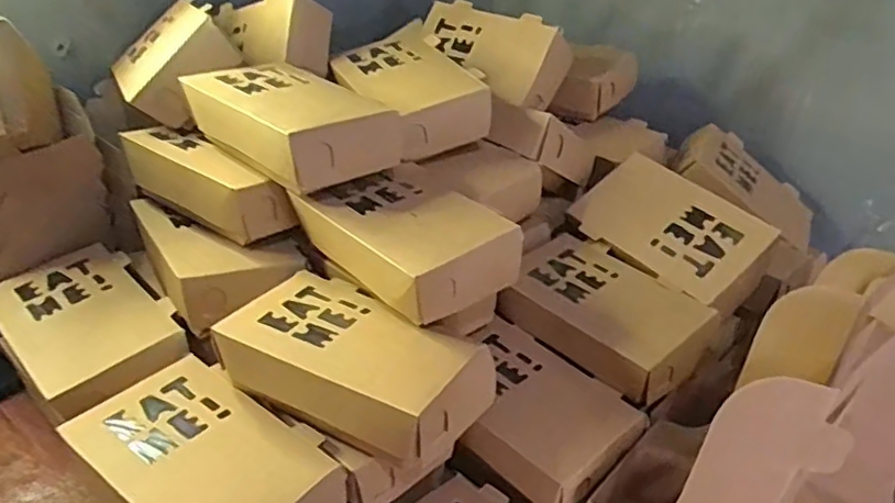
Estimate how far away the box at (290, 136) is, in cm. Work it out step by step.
Edges: (181, 76), (391, 167)
Real size ~ 16.8 cm
Apparent size = sqrt((391 - 181)**2 + (167 - 76)**2) = 229 px
Focal length ~ 670 px
Depth = focal length * real size / apparent size = 670 * 16.8 / 229 = 49.2 cm
